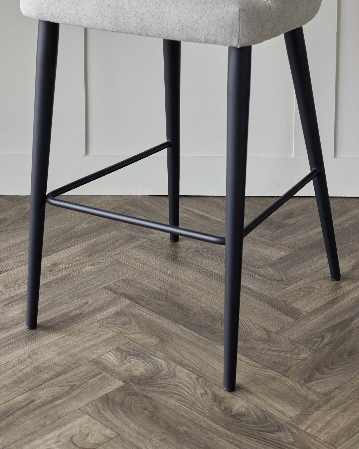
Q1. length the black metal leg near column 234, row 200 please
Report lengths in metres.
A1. I'd put the black metal leg near column 234, row 200 at 0.55 metres.

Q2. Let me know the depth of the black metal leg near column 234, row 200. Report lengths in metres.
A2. It's 1.45 metres away.

